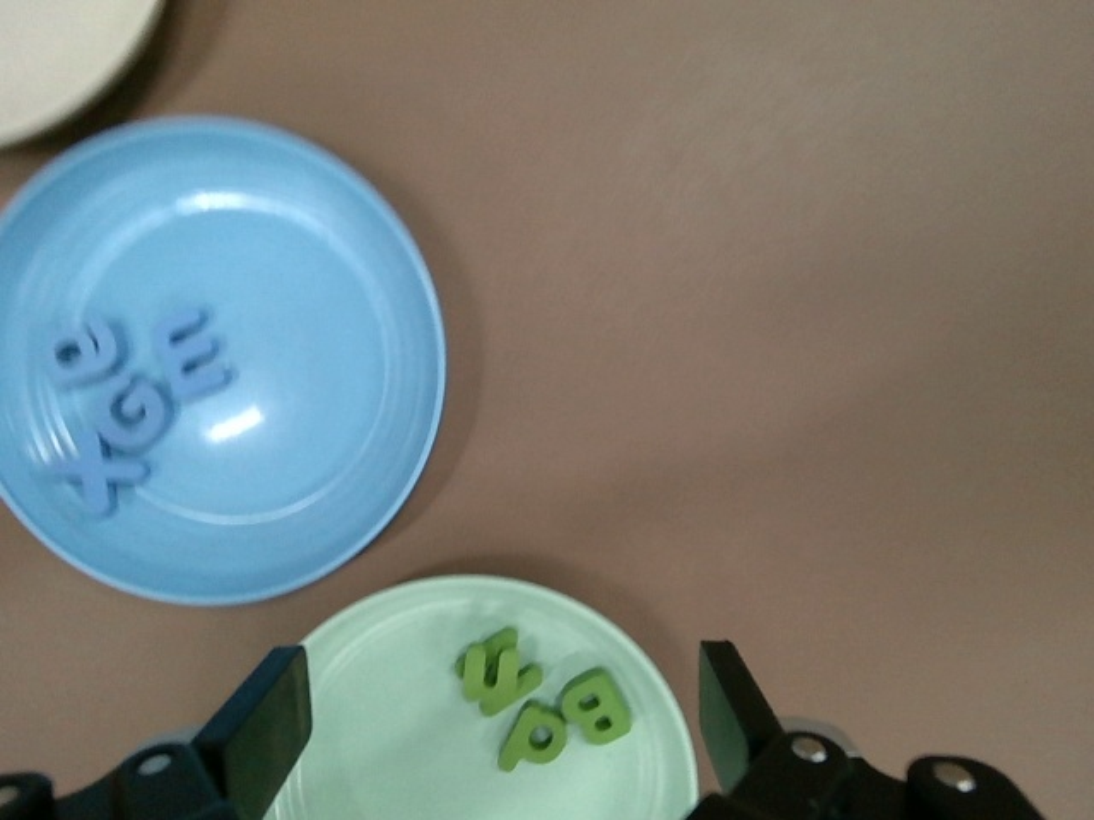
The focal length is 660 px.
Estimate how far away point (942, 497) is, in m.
0.306
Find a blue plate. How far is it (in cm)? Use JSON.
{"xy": [223, 333], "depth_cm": 29.1}
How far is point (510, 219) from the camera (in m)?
0.295
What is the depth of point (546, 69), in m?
0.293
